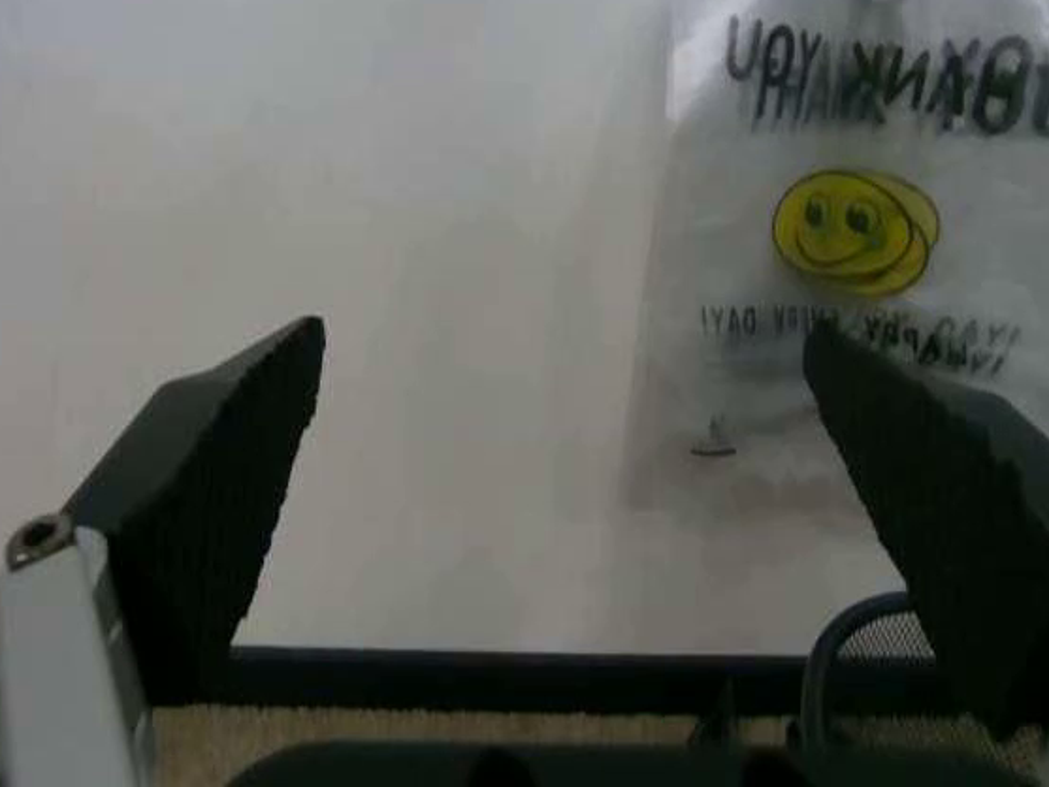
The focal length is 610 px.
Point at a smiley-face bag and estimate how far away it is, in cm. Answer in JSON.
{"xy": [893, 164], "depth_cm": 44.6}
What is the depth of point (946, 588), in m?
0.09
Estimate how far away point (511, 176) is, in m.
0.48
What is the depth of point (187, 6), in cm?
44.2
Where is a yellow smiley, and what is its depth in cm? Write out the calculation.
Location: (855, 230)
Edges: (784, 198), (927, 257)
Span in the image = sqrt((927 - 784)**2 + (257 - 198)**2) = 155 px
Actual span ~ 11.2 cm
Distance = focal length * actual span / span in the image = 610 * 11.2 / 155 = 44.1 cm
